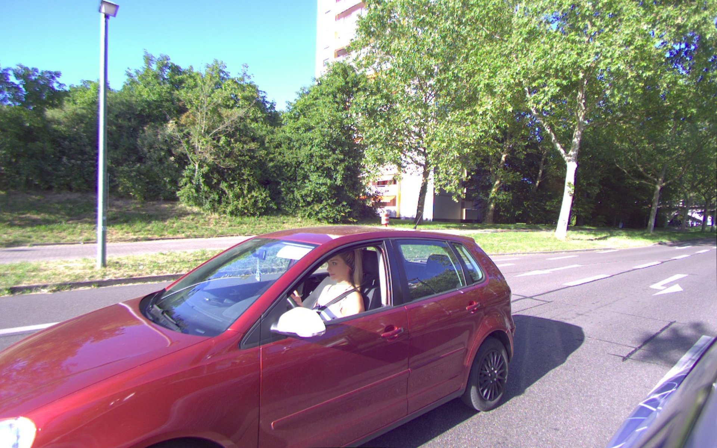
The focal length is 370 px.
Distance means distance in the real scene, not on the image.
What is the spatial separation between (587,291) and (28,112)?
22011 millimetres

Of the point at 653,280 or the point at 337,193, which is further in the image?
the point at 337,193

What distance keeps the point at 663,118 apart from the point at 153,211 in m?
29.6

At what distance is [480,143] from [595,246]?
1209 centimetres

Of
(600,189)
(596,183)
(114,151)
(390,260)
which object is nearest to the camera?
(390,260)

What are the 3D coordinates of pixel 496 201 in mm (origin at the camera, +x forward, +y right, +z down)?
(35633, 13700, -1664)

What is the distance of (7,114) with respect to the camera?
16.2 metres

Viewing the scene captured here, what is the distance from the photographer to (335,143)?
23156 mm

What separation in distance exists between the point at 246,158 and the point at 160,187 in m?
4.59

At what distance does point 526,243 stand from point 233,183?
52.0ft

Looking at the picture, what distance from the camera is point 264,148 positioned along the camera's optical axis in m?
22.2

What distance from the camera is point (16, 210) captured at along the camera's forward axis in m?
15.4

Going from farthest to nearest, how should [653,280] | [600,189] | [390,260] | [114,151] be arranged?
[600,189], [114,151], [653,280], [390,260]

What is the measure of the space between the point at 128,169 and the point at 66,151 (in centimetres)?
297

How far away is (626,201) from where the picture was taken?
48633mm

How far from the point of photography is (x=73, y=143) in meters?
18.0

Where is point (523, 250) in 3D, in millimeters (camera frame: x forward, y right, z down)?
(17175, 7860, 1385)

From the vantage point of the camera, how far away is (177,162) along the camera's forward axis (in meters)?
20.1

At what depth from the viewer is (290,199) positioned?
71.9 ft

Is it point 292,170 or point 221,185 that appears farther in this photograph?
point 292,170

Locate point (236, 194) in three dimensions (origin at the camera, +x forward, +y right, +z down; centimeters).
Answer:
(2027, -642, -133)

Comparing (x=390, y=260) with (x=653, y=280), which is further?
(x=653, y=280)

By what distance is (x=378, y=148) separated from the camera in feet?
72.7
